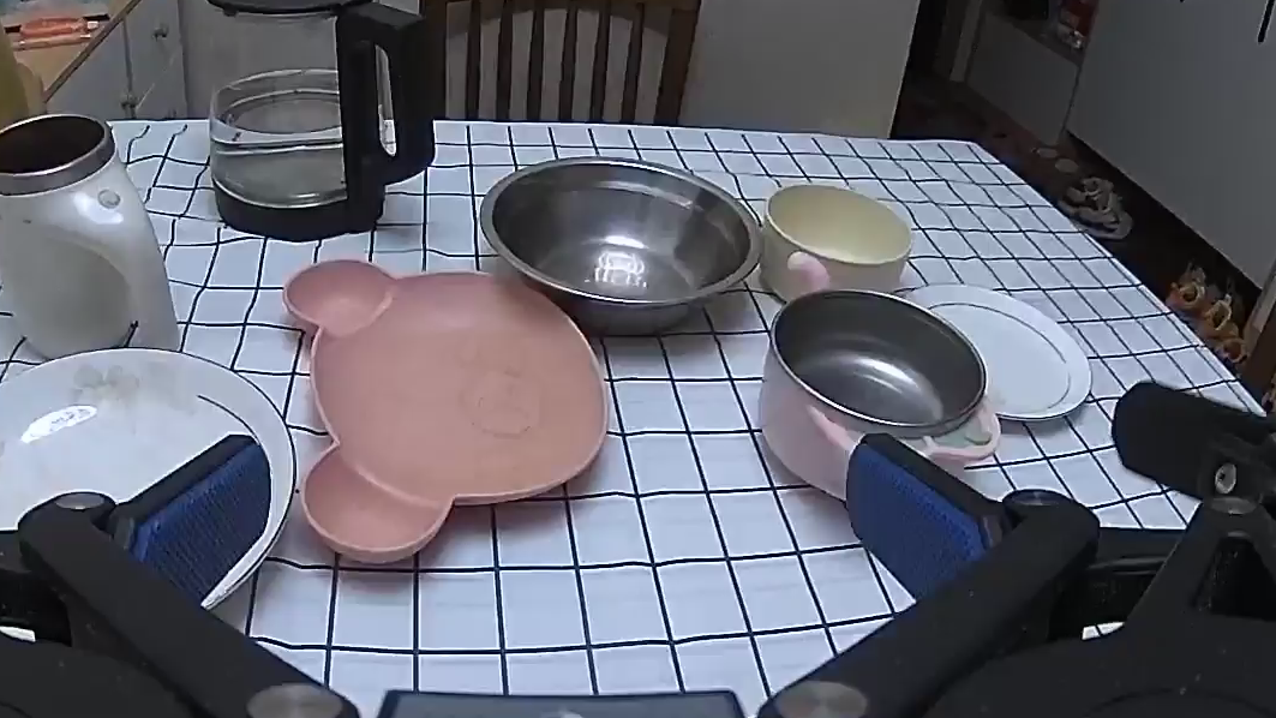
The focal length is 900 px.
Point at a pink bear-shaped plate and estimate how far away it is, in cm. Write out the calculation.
Pixel: (460, 389)
Edge pixels: (321, 415), (604, 391)
Apparent size = √((604 - 321)² + (415 - 391)²) = 284 px
Physical size ≈ 15.6 cm
Depth = focal length · physical size / apparent size = 900 · 15.6 / 284 = 49.4 cm
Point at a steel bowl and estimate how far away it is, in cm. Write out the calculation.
Pixel: (627, 243)
Edge pixels: (492, 246), (759, 246)
Apparent size = 759 - 492 = 267 px
Physical size ≈ 18.1 cm
Depth = focal length · physical size / apparent size = 900 · 18.1 / 267 = 61.0 cm
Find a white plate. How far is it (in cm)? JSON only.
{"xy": [1034, 362], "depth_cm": 57.6}
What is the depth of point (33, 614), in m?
0.081
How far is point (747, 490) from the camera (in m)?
0.469
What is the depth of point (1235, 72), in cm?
188.9
